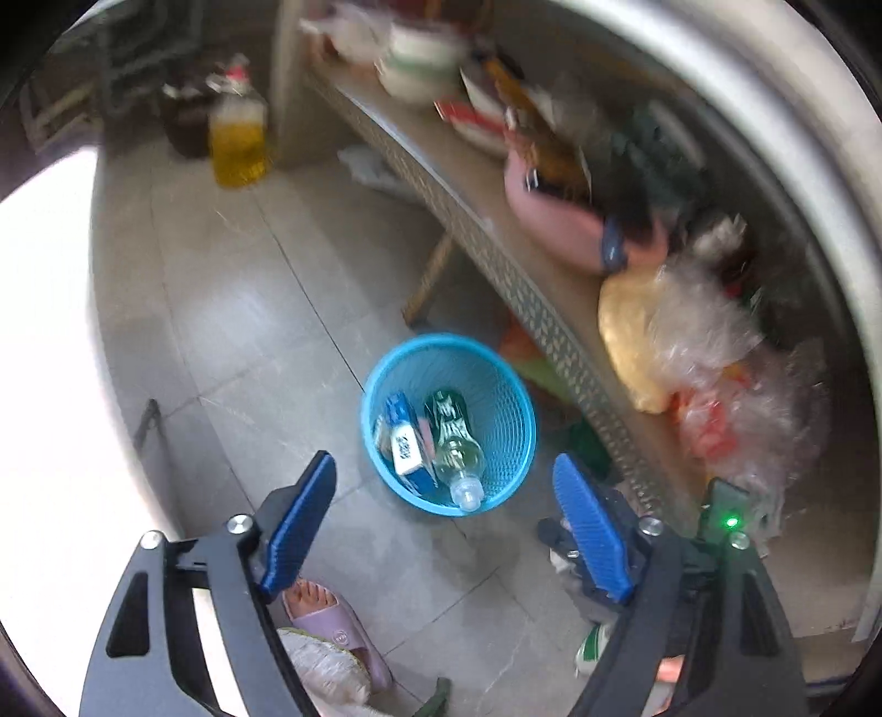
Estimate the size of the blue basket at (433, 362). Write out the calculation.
Real size ≈ 25.0 cm
Edge pixels: (407, 341), (490, 509)
Size in pixels = √((490 − 407)² + (509 − 341)²) = 187 px
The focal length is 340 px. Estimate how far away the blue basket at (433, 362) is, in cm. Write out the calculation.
Distance = focal length × real size / size in pixels = 340 × 25.0 / 187 = 45.5 cm
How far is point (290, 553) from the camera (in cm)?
7.1
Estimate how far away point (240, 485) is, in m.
0.488
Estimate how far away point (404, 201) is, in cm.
86.4
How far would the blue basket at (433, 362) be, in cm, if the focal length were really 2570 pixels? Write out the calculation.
Distance = focal length × real size / size in pixels = 2570 × 25.0 / 187 = 343.6 cm
